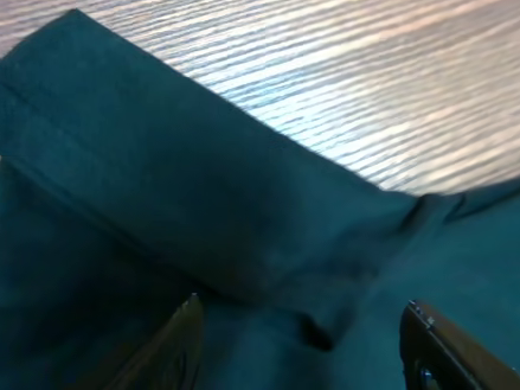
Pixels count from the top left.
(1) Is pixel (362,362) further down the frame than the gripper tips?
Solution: Yes.
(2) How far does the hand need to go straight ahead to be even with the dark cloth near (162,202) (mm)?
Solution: 53 mm more.
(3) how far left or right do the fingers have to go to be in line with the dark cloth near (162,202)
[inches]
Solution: Estimate: 2.0 in to the left.
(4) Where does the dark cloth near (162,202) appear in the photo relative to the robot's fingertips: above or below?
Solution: In the photo, the dark cloth near (162,202) is above the robot's fingertips.
